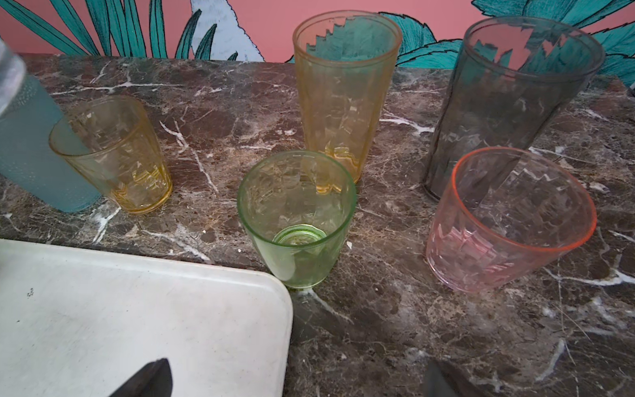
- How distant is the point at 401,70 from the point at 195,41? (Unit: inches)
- 14.2 in
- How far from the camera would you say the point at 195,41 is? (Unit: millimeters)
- 492 mm
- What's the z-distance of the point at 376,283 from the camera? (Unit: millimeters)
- 248 mm
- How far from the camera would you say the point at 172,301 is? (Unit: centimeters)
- 22.9 cm
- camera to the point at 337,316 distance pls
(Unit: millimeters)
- 229 mm
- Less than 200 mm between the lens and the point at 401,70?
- No
